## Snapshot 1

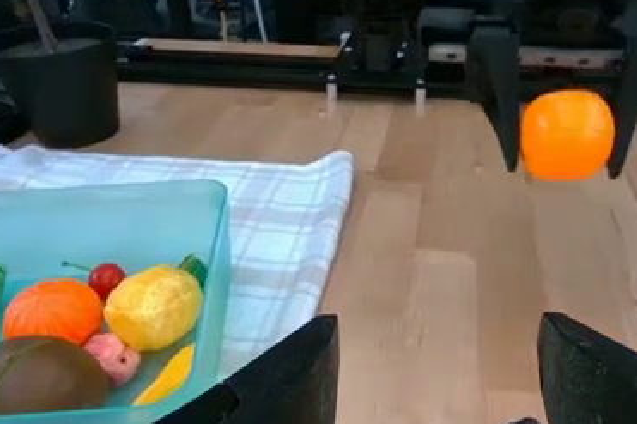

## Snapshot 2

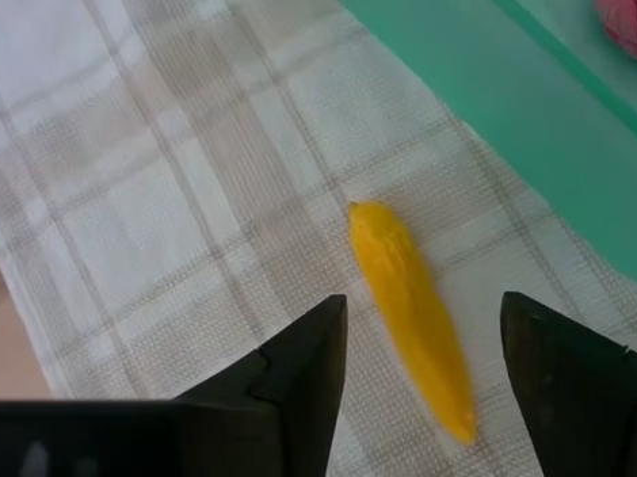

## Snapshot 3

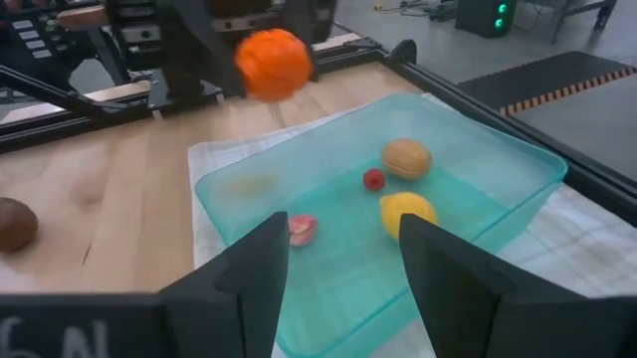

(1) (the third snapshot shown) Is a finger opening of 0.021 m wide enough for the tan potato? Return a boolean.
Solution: false
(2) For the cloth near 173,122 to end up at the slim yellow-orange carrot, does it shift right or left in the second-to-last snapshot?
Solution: right
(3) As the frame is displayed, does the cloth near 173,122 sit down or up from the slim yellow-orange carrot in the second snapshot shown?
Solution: up
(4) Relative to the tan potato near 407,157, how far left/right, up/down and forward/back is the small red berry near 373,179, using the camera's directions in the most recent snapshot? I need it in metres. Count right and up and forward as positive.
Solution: -0.033, -0.023, 0.008
